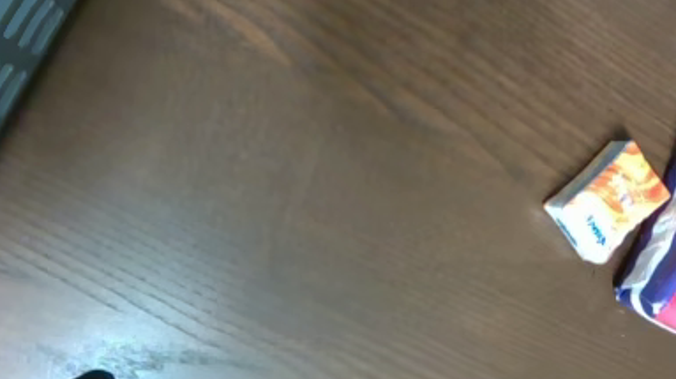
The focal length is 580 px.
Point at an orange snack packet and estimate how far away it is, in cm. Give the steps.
Pixel: (616, 193)
Endpoints: (569, 238), (648, 165)
Span in the image = sqrt((648 - 569)**2 + (238 - 165)**2) = 108 px
Actual span ~ 7.3 cm
Distance from the camera = focal length * actual span / span in the image = 580 * 7.3 / 108 = 39.2 cm
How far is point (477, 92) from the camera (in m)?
0.40
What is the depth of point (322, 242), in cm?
37.4
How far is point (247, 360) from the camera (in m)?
0.36
